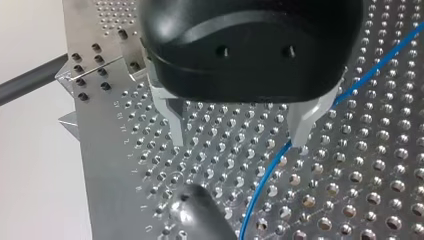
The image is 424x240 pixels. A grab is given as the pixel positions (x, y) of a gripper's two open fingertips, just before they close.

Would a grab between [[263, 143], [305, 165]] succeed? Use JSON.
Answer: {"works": true}

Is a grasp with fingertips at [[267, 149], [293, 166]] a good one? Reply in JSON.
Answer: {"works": true}

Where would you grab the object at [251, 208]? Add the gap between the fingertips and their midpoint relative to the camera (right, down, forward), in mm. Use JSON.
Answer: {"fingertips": [[252, 175], [279, 189]], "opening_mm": 25, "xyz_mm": [40, 43, 244]}

